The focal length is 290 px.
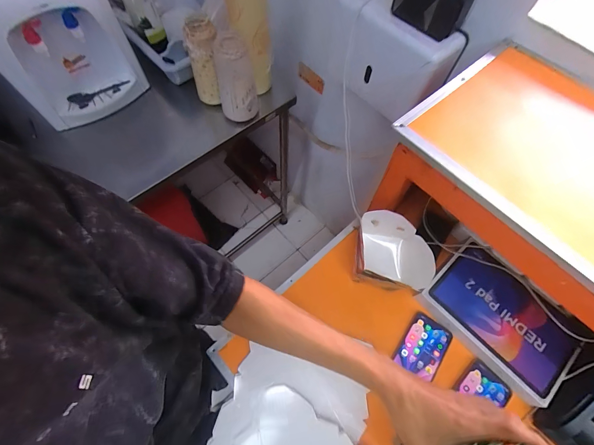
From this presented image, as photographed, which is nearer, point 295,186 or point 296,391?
point 296,391

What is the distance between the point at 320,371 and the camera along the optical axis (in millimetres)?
542

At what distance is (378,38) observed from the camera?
0.619m

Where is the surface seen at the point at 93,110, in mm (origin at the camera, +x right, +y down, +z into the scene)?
(-546, -301, 789)

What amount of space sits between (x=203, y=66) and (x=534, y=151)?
0.753 metres

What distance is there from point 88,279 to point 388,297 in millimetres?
666

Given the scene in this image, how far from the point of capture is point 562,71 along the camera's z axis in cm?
44.8

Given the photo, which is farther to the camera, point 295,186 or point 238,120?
point 295,186

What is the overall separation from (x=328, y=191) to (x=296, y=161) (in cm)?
24.9

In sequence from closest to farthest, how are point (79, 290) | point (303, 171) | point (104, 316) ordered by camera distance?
point (79, 290) < point (104, 316) < point (303, 171)

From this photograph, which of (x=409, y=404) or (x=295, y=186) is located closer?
(x=409, y=404)

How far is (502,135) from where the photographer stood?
0.560 meters

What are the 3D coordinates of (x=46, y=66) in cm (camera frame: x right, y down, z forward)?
(-60.8, -37.9, 71.4)

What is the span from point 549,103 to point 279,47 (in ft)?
2.350

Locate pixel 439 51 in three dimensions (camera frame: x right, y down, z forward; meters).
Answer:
(0.263, -0.314, 0.541)

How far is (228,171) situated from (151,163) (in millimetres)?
1002

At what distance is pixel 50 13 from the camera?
0.630 m

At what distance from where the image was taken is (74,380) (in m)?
0.217

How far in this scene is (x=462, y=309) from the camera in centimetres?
56.8

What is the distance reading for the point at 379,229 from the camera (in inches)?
22.95

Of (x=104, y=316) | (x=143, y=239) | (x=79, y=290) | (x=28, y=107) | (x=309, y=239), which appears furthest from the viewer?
(x=309, y=239)

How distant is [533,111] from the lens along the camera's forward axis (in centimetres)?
50.9

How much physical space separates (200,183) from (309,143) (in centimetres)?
84.3
